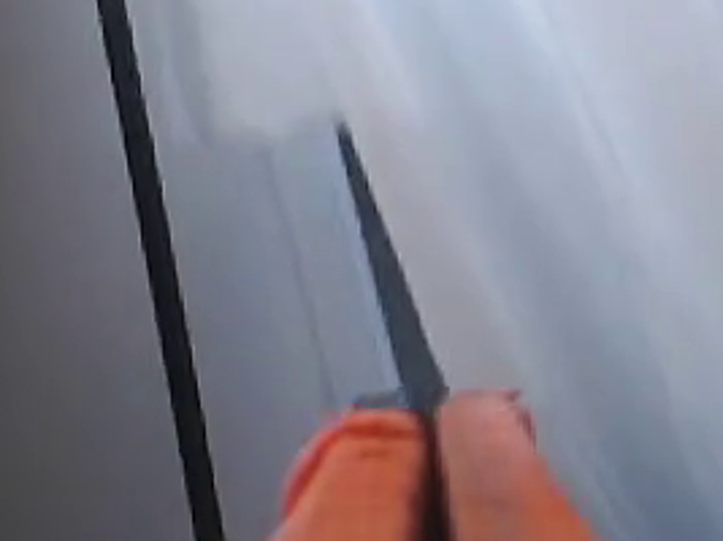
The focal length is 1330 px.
Please verify whether the lens is less than 200 cm from the point at (361, 388). Return a boolean. true
In the actual world, the point at (120, 536) is how far from the dark vertical pole @ (125, 85)? 42.2 cm
closest to cam between the dark vertical pole @ (125, 85) and the point at (272, 355)? the dark vertical pole @ (125, 85)
Range to the point at (518, 217)? 84.5 cm
